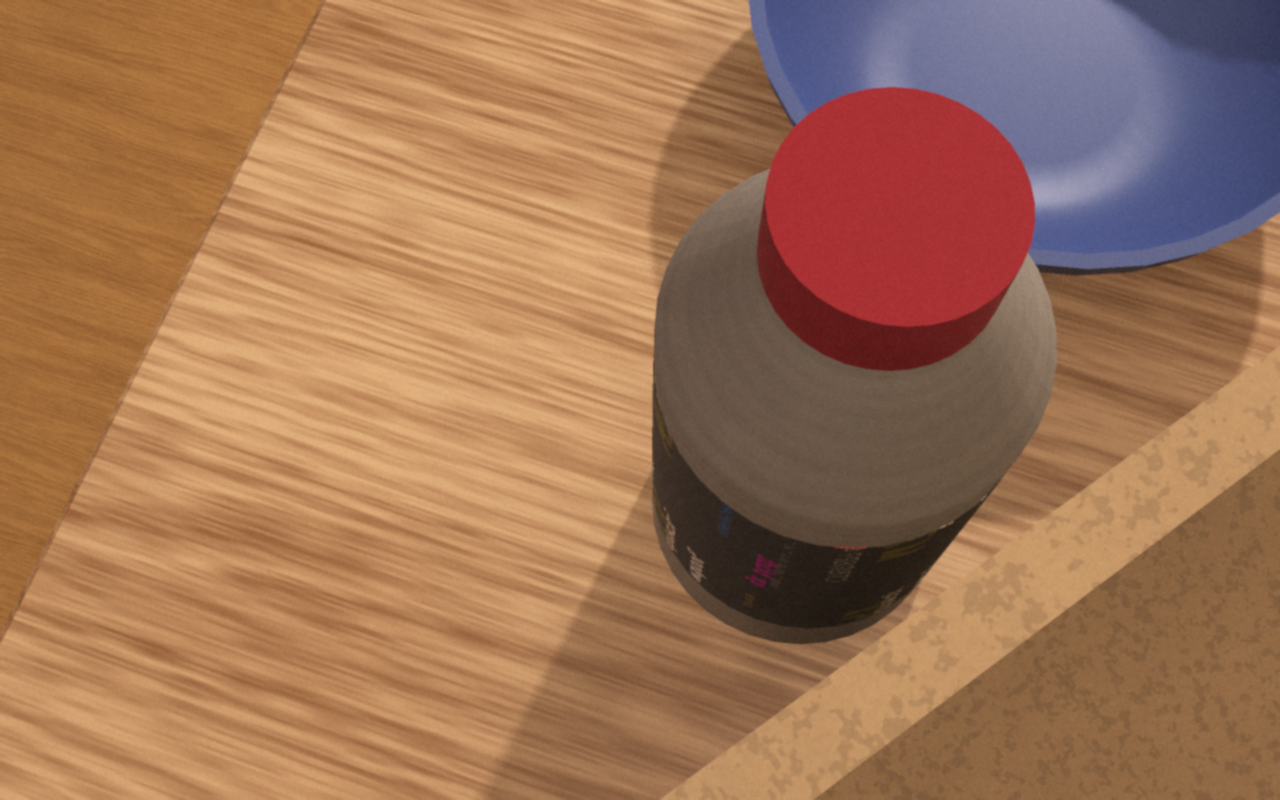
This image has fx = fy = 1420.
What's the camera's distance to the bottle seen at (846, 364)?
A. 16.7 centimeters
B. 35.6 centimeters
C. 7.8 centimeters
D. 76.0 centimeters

A.

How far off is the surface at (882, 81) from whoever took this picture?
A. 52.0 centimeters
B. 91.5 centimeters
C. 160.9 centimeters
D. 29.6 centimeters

D.

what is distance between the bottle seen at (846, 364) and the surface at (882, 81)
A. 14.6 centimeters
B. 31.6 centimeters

A.

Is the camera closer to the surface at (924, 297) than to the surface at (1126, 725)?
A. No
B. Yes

B.

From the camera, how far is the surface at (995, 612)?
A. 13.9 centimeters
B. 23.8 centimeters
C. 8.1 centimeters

A.

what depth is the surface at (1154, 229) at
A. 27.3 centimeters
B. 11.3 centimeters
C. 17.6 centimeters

A.

